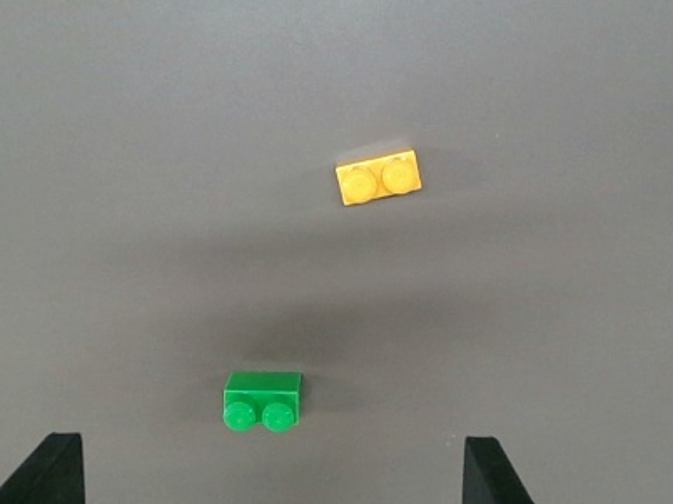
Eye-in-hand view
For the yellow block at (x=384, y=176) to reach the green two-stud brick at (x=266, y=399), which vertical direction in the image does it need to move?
down
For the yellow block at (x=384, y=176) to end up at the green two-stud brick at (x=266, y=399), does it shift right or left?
left
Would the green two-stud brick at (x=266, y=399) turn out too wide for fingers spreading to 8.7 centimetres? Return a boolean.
false
